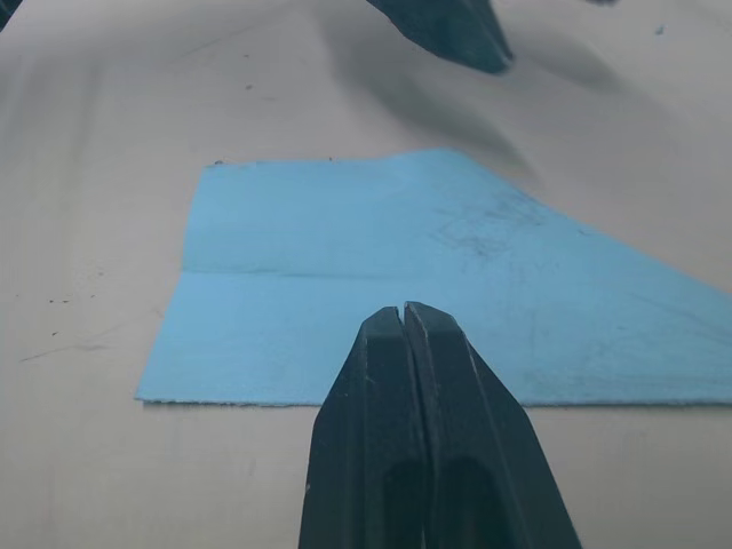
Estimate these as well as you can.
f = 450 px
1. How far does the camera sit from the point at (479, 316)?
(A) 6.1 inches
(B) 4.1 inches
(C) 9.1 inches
B
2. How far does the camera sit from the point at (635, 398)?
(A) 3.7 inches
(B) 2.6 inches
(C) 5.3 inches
A
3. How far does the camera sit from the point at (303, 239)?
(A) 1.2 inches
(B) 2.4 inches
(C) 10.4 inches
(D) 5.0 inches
D
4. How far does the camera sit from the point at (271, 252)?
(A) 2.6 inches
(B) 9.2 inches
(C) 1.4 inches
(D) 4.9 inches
D
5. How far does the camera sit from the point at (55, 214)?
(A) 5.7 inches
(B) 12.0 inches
A
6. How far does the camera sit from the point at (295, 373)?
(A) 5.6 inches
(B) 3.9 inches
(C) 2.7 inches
B
